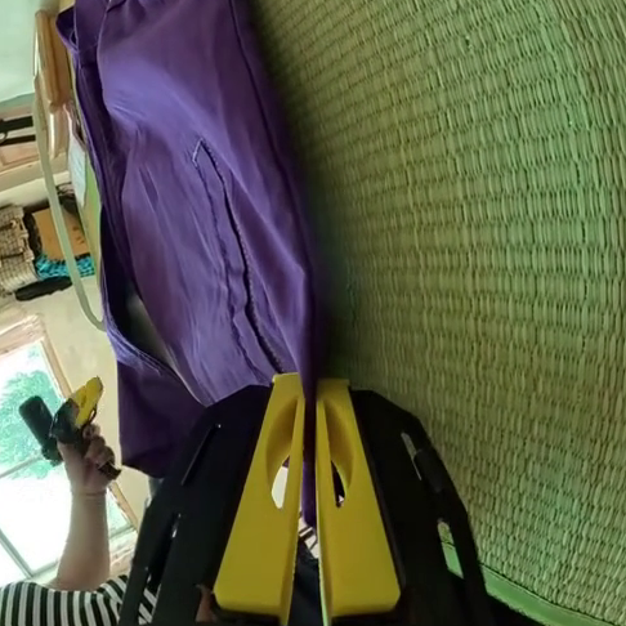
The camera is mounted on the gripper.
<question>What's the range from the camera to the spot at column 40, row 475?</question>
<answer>That's 274.1 cm.</answer>
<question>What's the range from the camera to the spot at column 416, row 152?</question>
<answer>That's 11.0 cm.</answer>
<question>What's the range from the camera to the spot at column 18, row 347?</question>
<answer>That's 250.5 cm.</answer>
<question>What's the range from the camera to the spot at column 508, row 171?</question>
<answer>That's 9.1 cm.</answer>
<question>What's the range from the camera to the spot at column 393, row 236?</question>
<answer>That's 12.9 cm.</answer>
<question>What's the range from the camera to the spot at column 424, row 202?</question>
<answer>That's 11.6 cm.</answer>
